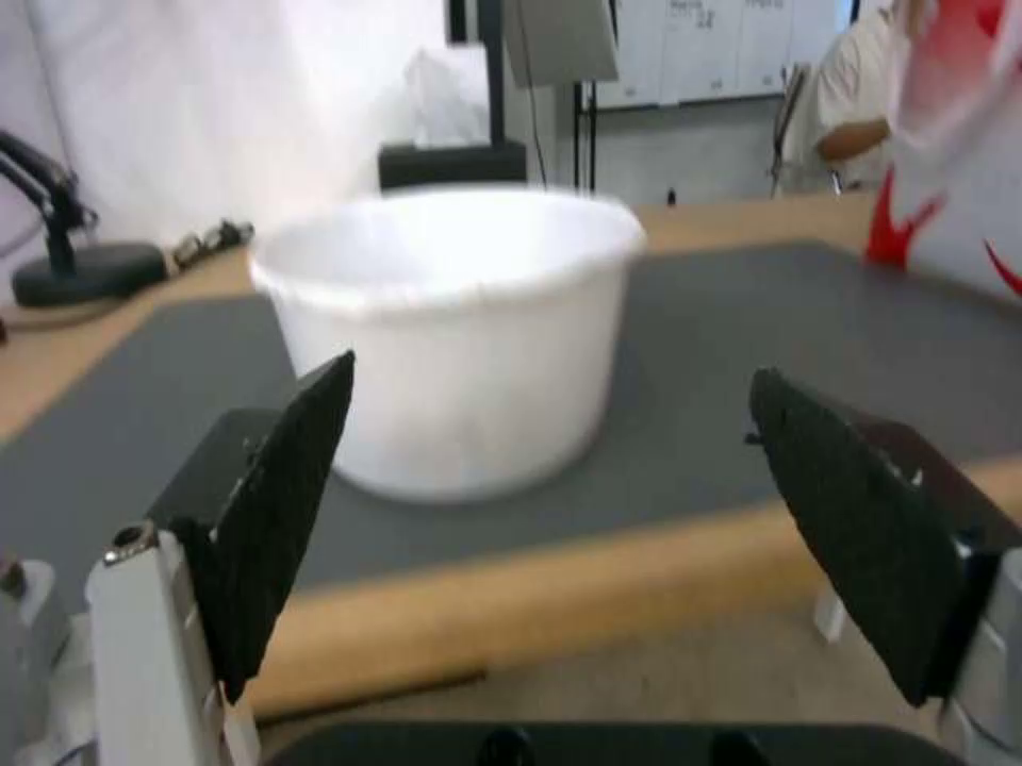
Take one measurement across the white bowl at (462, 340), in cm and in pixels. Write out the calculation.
True size: about 21.8 cm
Opposite edges: (436, 189), (490, 496)
Apparent size = sqrt((490 - 436)^2 + (496 - 189)^2) = 312 px
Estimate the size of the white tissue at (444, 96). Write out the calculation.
True size: about 10.7 cm
Opposite edges: (411, 99), (488, 94)
Apparent size = sqrt((488 - 411)^2 + (99 - 94)^2) = 77 px
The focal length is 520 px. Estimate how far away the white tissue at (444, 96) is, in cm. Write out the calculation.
Depth = focal length * true size / apparent size = 520 * 10.7 / 77 = 72.3 cm
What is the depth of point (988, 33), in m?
0.407
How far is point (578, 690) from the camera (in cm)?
117.1
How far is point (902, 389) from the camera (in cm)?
36.3
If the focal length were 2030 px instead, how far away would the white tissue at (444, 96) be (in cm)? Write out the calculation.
Depth = focal length * true size / apparent size = 2030 * 10.7 / 77 = 282.1 cm
